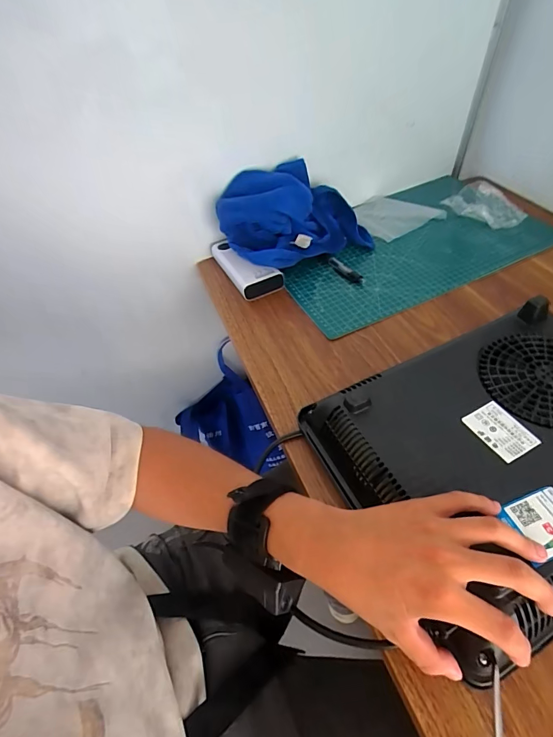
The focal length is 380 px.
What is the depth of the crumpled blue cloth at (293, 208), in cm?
60.9
